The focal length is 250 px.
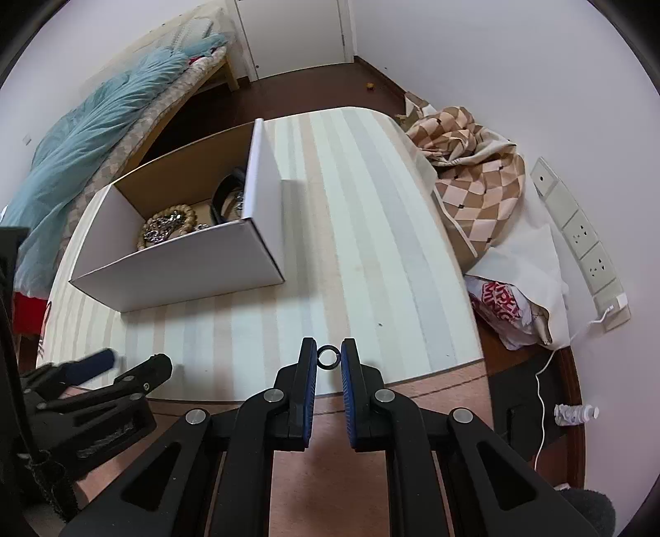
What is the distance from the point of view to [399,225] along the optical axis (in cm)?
19.6

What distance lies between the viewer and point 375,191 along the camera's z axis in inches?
8.50

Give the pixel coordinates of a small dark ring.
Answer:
[329,356]

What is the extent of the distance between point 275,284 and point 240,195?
0.105 m

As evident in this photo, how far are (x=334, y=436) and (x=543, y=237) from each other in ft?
2.136

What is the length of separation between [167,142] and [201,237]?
6.090 feet

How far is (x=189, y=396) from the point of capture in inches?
5.94

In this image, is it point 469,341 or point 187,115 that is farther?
point 187,115

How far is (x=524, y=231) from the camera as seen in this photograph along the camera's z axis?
48.9cm

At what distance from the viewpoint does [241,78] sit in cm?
164.3

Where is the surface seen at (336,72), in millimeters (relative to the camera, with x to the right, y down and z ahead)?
(67, -1657, 1531)

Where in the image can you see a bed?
(95, 141)

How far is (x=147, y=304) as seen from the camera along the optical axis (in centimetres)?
18.2

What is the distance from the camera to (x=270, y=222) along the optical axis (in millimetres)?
165

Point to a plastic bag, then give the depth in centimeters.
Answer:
[507,310], 41.6 centimeters

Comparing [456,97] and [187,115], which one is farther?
[187,115]

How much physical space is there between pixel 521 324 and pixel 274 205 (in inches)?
21.00

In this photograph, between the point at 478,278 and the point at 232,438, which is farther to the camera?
the point at 478,278

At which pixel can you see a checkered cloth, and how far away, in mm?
[470,182], 536 mm

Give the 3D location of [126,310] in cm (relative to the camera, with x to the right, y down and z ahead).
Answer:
(-19.3, 2.8, 18.7)

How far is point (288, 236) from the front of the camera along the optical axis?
204 mm
